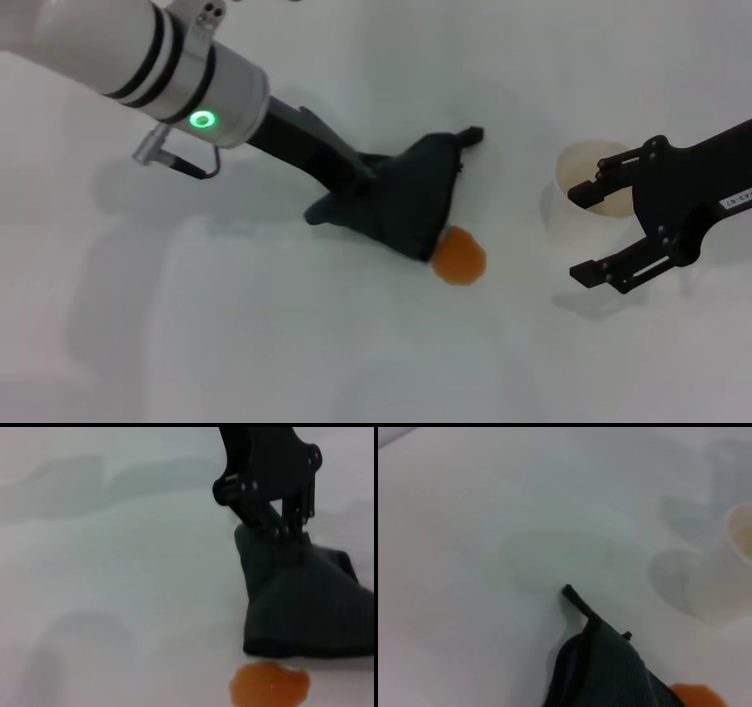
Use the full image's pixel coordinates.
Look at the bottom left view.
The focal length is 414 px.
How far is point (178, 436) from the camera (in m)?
0.538
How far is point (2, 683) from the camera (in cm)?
31.0
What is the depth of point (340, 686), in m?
0.288
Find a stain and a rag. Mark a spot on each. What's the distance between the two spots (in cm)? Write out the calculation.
Stain: pixel (270, 687), depth: about 29.1 cm
Rag: pixel (305, 605), depth: about 29.0 cm
Difference across the image: about 6.2 cm
Depth difference = 29.1 - 29.0 = 0.1 cm
Straight-line distance = sqrt(difference across the image^2 + depth difference^2) = sqrt(6.2^2 + 0.1^2) = 6.2 cm
